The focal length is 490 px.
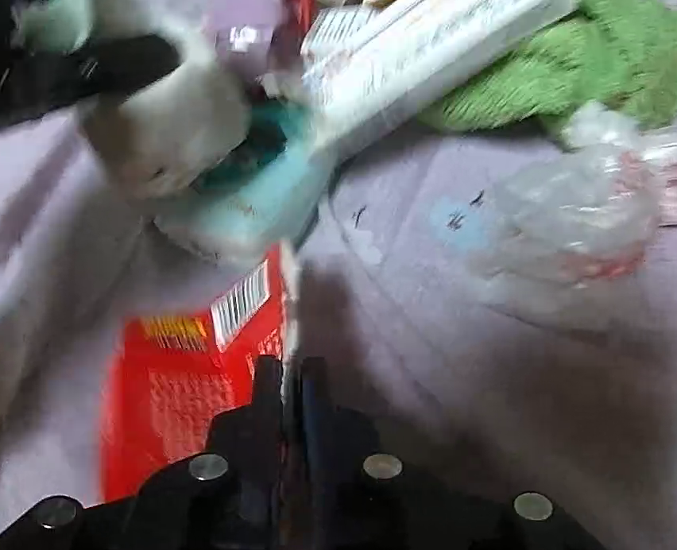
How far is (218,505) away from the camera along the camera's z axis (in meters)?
0.073

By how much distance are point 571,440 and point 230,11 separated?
0.677ft

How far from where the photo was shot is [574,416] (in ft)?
0.379

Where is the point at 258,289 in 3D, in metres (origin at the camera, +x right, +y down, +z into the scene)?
(-0.022, 0.004, 0.136)

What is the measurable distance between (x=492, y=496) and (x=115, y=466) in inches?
4.08

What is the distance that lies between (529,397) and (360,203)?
9.4cm

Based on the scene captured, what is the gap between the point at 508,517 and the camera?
0.226 feet

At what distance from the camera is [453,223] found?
0.538 ft

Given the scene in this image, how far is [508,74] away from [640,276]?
0.079 metres

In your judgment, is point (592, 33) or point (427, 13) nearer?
point (592, 33)

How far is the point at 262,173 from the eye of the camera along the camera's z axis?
0.550ft

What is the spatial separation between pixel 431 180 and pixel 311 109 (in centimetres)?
5.2

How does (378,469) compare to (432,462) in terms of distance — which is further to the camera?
(432,462)

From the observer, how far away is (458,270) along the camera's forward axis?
153 millimetres

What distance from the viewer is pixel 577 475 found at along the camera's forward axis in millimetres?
106

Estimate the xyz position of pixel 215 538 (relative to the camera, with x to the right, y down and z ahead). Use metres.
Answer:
(-0.018, 0.042, 0.068)

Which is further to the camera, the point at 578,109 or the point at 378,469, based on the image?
the point at 578,109

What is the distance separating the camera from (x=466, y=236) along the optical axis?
0.160 m

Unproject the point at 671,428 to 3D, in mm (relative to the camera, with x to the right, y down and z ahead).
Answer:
(89, 42, 103)

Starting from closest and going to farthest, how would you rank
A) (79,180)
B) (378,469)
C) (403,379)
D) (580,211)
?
1. (378,469)
2. (580,211)
3. (403,379)
4. (79,180)

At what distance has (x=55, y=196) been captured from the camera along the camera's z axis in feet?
0.798

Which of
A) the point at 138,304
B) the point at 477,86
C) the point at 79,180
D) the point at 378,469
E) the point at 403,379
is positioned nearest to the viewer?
the point at 378,469

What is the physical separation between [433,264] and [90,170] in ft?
0.663
